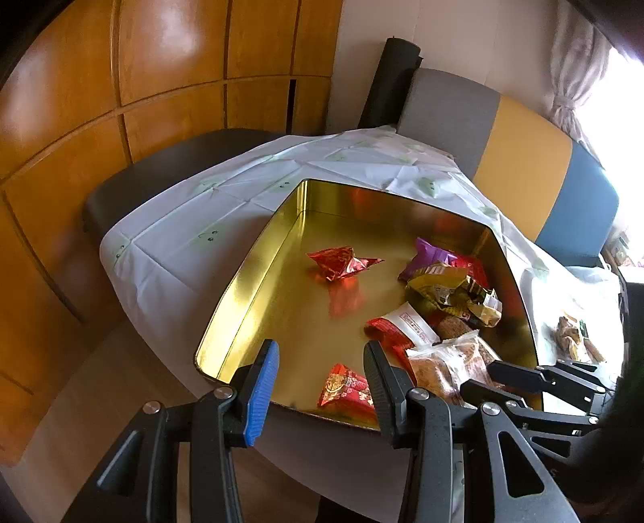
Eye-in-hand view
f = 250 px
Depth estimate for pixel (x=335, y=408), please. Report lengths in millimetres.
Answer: Approximately 165 mm.
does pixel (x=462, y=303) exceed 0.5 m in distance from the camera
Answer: no
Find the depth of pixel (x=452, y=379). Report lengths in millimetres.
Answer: 158 mm from the camera.
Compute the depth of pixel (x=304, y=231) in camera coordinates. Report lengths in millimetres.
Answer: 311 mm or so.
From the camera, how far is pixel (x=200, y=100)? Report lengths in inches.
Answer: Estimated at 22.5 in.
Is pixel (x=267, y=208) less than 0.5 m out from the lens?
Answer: yes
